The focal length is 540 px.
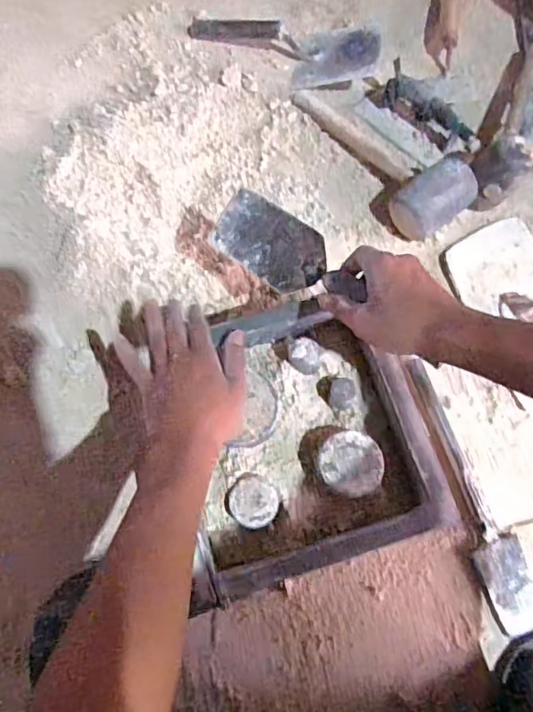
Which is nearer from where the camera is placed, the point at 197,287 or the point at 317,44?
the point at 197,287

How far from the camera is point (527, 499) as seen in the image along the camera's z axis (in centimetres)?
60.3

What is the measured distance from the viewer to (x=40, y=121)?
731 millimetres

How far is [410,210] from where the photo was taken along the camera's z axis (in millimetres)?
637

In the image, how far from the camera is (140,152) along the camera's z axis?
2.271 ft

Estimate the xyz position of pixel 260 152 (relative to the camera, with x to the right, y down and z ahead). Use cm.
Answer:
(-0.8, -27.9, 73.3)

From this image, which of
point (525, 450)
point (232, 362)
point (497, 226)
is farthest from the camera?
point (497, 226)

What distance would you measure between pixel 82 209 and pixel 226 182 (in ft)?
0.620

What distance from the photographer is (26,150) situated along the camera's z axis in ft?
2.347

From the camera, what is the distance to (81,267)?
61.5 cm

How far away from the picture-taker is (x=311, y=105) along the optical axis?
75.1cm

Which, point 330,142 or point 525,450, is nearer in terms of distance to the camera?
point 525,450

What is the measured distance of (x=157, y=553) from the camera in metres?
0.355

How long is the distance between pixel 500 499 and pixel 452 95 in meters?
0.522

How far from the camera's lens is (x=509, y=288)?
667 millimetres

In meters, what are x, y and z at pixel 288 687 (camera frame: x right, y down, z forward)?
(0.022, 0.334, 0.539)

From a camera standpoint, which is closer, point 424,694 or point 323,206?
point 424,694

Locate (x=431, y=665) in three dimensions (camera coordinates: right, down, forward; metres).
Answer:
(0.170, 0.320, 0.553)

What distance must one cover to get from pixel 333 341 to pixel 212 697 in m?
0.374

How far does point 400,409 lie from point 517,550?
0.230m

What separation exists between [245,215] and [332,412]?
21.8cm

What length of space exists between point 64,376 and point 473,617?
0.526m

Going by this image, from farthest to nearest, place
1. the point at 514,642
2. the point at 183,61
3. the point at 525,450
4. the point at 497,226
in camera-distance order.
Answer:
the point at 183,61, the point at 497,226, the point at 525,450, the point at 514,642
